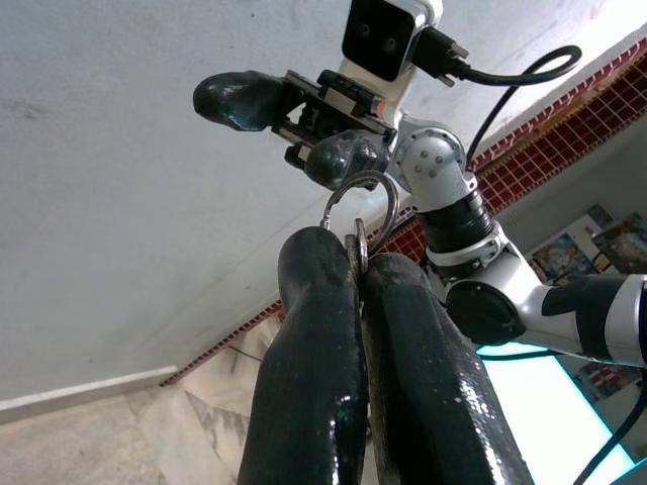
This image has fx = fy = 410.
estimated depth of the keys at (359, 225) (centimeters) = 12.0
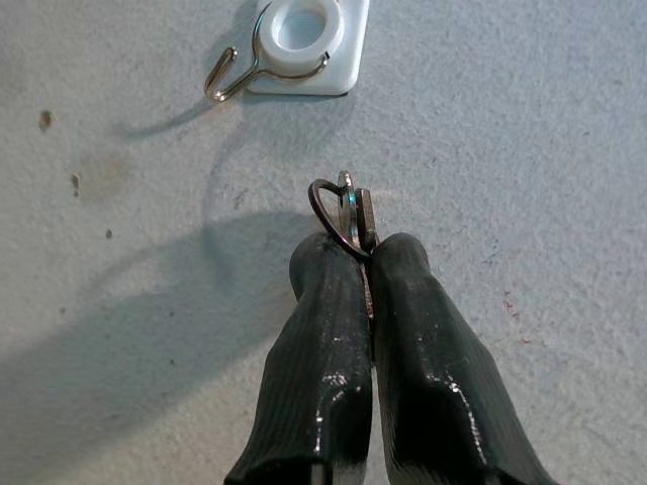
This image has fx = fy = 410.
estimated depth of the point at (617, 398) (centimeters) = 10.9
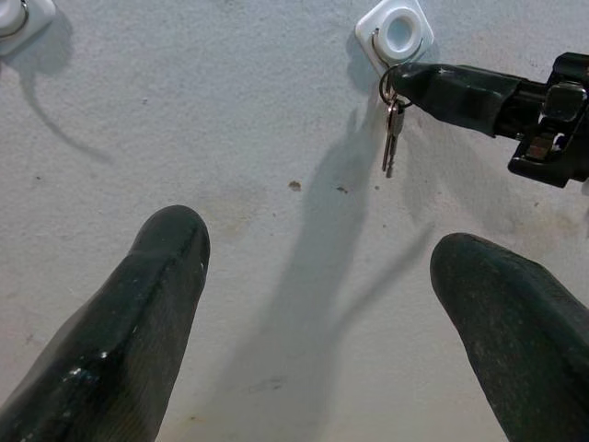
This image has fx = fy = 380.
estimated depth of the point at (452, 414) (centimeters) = 42.5
